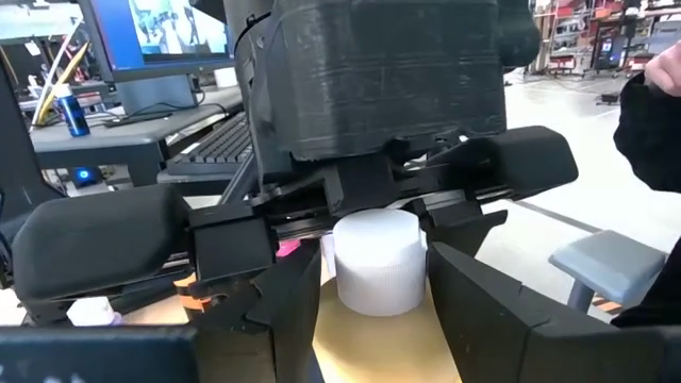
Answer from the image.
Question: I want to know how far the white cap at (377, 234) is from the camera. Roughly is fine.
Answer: around 10cm

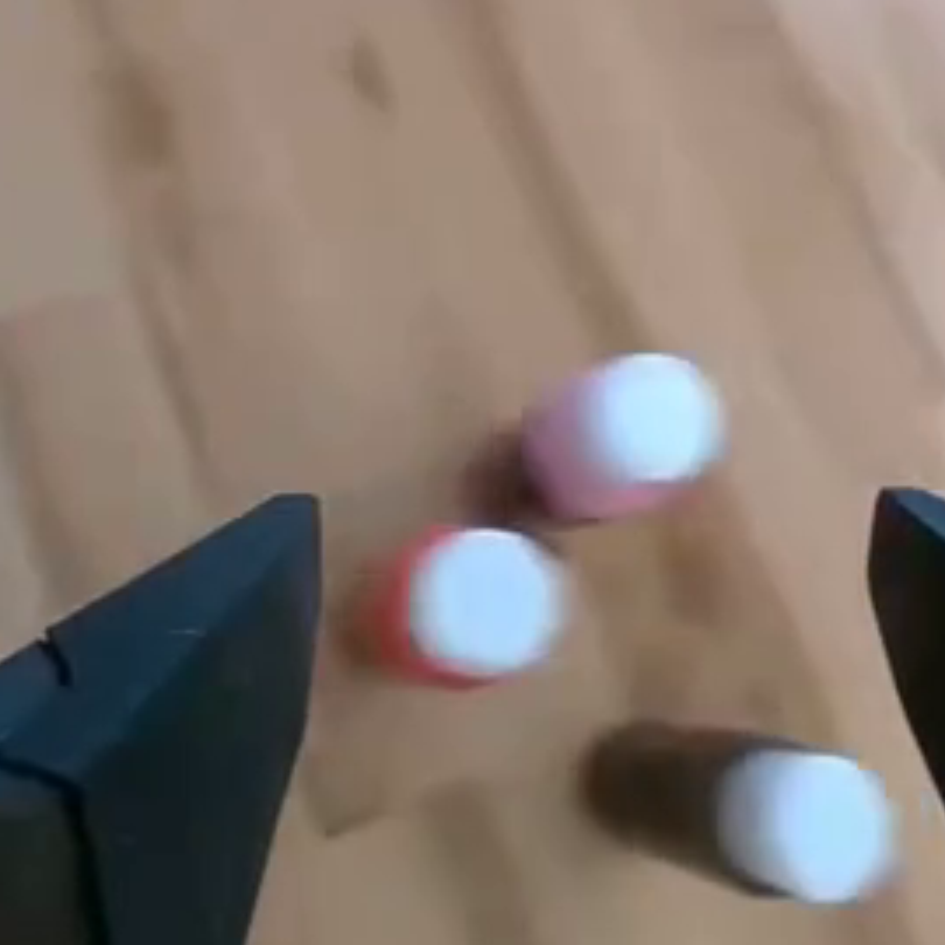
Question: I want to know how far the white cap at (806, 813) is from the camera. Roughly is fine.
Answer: around 22cm

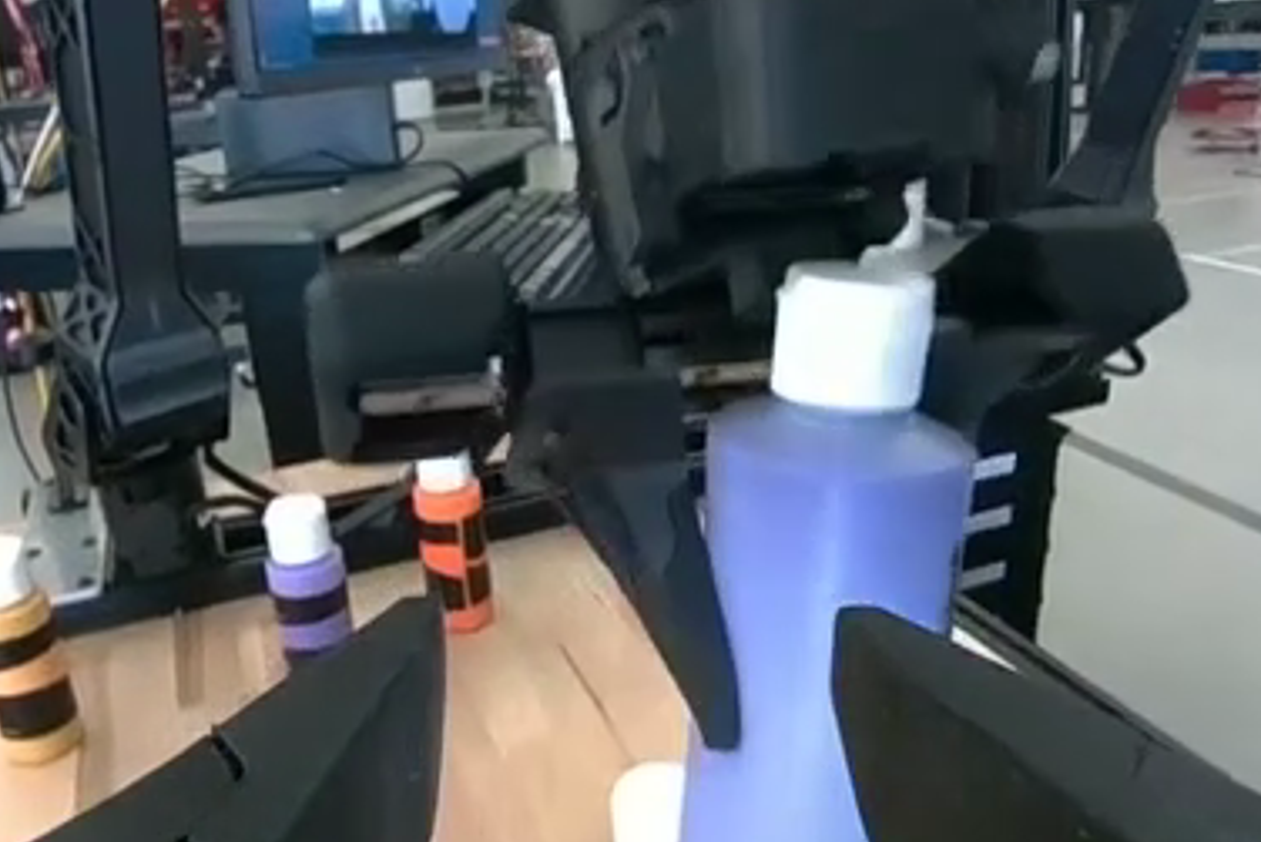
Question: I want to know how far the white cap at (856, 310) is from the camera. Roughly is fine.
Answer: around 19cm

